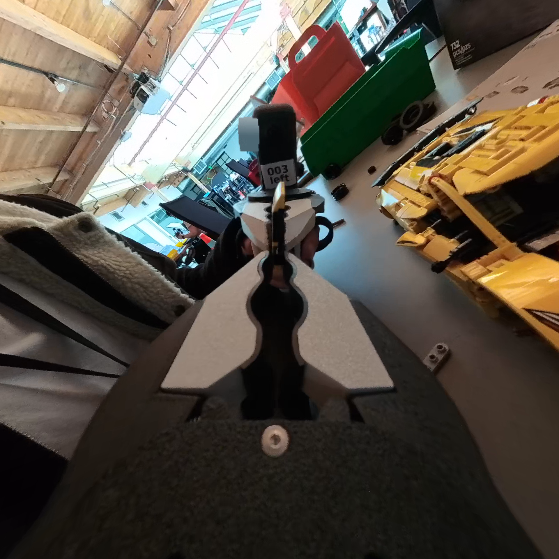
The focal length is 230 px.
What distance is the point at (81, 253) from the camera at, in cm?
It's roughly 26.0 centimetres from the lens.
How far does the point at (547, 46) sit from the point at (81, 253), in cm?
About 59.8 centimetres apart.
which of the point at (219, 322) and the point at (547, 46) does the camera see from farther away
The point at (547, 46), by depth.
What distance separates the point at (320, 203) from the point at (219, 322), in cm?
Roughly 16.7 centimetres in a straight line.
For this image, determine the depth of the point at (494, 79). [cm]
31.8 centimetres or so.
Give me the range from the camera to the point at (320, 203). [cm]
Approximately 21.5 centimetres.
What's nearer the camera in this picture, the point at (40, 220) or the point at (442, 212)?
The point at (442, 212) is nearer the lens.
